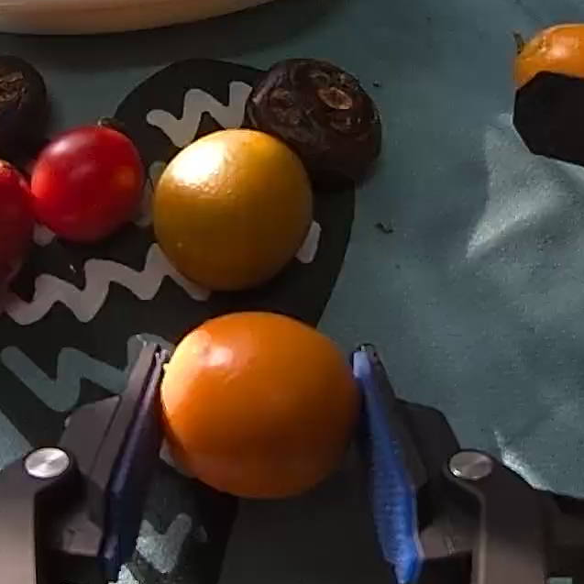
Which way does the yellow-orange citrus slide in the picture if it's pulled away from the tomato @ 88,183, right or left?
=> right
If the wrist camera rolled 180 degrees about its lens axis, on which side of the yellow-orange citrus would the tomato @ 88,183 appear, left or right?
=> right
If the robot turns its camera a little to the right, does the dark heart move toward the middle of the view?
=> no
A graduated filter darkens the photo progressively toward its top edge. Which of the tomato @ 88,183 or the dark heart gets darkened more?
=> the tomato
